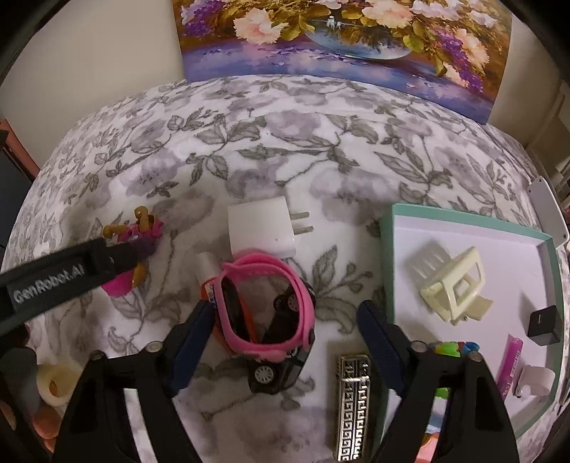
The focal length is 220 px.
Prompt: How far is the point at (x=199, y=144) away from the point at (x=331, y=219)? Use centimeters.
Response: 16.0 cm

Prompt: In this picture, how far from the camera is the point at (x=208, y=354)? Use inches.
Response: Looks like 5.2 in.

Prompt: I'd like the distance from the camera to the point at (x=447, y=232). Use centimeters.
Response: The camera is 15.6 cm from the point at (x=447, y=232).

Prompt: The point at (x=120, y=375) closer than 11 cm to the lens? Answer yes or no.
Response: Yes

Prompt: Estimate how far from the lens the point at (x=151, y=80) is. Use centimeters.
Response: Estimated at 32.0 cm.

